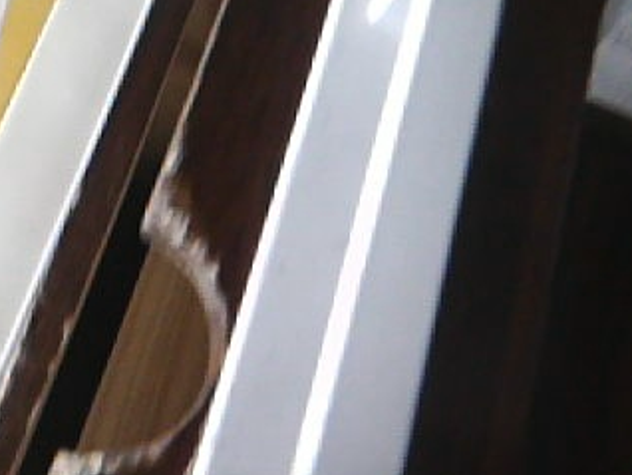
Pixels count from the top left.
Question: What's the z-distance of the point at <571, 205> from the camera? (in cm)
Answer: 33.8cm

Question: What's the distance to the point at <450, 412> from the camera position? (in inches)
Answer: 6.2in

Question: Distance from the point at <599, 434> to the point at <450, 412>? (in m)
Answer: 0.164m

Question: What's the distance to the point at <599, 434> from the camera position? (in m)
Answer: 0.304m

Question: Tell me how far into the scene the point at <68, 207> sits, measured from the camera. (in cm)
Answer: 28.2cm

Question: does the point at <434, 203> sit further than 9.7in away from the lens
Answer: No

